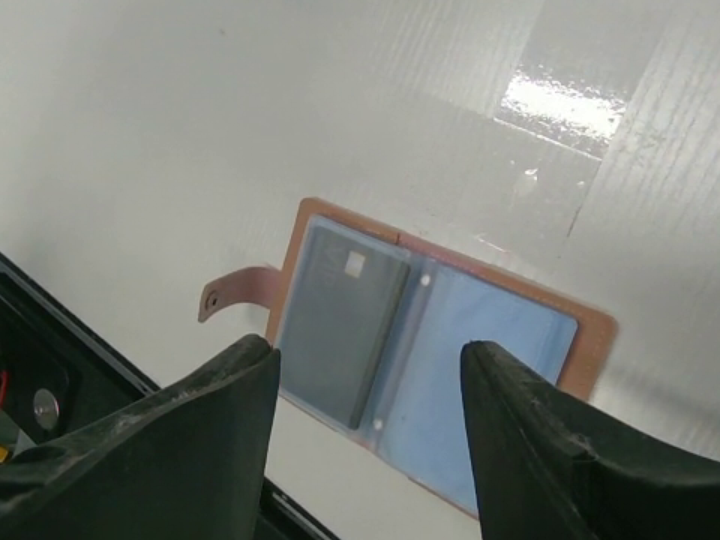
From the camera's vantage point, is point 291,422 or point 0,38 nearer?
point 291,422

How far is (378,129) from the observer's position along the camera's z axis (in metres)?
0.28

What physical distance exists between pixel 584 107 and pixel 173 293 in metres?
0.25

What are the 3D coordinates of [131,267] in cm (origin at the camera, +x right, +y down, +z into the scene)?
(-14.3, -0.1, 37.3)

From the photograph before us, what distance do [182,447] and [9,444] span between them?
0.46 m

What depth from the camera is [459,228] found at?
10.15 inches

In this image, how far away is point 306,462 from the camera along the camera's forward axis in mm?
307

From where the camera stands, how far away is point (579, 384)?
0.23 meters

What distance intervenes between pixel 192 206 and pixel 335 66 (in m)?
0.12

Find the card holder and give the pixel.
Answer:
(449, 354)

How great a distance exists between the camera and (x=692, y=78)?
0.685 ft

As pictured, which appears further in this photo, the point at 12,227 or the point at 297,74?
the point at 12,227

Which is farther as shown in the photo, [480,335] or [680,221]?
[480,335]

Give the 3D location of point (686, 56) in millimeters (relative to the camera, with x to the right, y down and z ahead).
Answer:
(119, -78, 210)

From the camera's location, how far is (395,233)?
27.2cm

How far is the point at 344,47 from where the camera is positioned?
0.28m

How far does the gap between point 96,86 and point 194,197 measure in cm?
11.6

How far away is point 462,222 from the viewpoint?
25.7 cm
